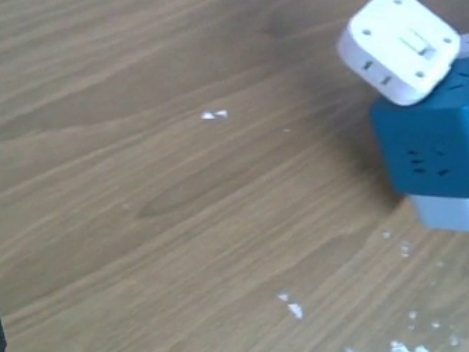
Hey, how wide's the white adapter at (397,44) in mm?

approx. 57 millimeters

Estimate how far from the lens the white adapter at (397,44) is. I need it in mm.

approx. 290 millimeters

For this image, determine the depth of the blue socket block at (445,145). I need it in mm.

approx. 292 millimeters

